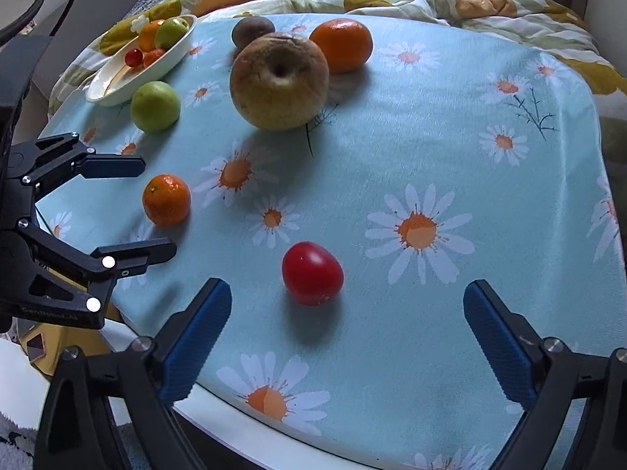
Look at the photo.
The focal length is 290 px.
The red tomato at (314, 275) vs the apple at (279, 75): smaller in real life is the red tomato.
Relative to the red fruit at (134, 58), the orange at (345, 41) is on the right in the image.
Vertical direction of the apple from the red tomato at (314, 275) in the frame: up
